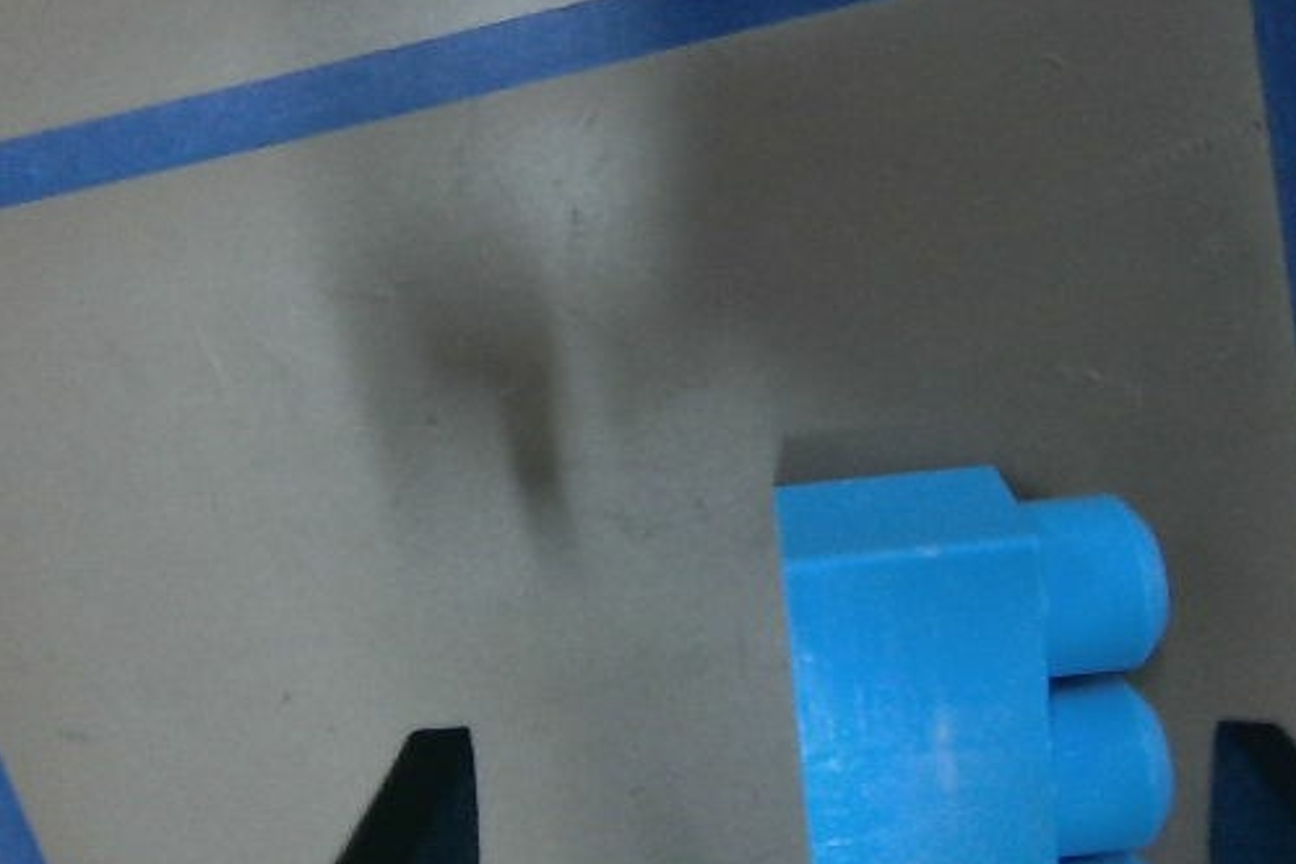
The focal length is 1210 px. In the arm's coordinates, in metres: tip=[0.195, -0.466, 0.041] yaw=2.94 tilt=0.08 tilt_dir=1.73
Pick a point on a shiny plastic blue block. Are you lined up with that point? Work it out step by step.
Shiny plastic blue block: pixel (985, 766)
Going straight down, the gripper lands at: (838, 680)
Gap right in the picture ≈ 0.022 m
Gap up in the picture ≈ -0.015 m
Picture right, in the arm's axes = (cos(yaw), sin(yaw)) = (cos(2.94), sin(2.94)) = (-0.980, 0.200)
Picture up, in the arm's axes = (-sin(yaw), cos(yaw)) = (-0.200, -0.980)
Move = gap right × picture right + gap up × picture up = 0.022 × (-0.980, 0.200) + (-0.015) × (-0.200, -0.980) = (-0.019, 0.019) m
New position = tip + move = (0.195, -0.466) + (-0.019, 0.019) = (0.176, -0.447) m
Distance to move = √((-0.019)² + 0.019²) = 0.027 m
Lined up (within 0.02 m)? 0.027 ≥ 0.02, so no
